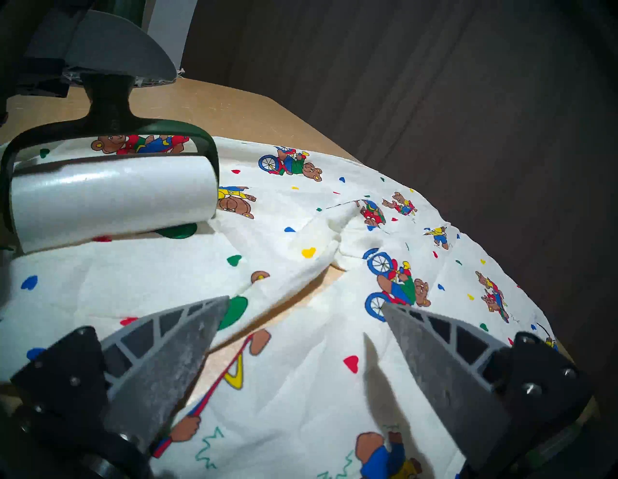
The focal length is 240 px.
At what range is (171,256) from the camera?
4.93 inches

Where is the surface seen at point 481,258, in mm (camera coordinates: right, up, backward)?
(243, -29, -299)

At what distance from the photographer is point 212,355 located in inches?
3.90

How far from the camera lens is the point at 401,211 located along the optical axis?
0.310 metres

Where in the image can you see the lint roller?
(110,204)

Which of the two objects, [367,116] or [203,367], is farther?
[367,116]

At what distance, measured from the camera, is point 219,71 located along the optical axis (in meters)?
1.936

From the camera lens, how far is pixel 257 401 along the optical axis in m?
0.085

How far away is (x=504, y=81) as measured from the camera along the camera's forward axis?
656mm

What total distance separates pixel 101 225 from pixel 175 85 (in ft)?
1.422

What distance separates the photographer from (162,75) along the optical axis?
0.328 feet

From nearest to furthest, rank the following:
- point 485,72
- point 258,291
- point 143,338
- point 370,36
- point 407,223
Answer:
point 143,338, point 258,291, point 407,223, point 485,72, point 370,36

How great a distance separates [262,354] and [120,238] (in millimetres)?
100

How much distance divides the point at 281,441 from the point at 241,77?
89.94 inches

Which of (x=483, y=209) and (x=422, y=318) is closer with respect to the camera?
(x=422, y=318)

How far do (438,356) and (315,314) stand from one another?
68mm

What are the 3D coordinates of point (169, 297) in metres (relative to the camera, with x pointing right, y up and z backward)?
(-0.065, -0.028, -0.107)

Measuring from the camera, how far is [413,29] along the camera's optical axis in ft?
2.733
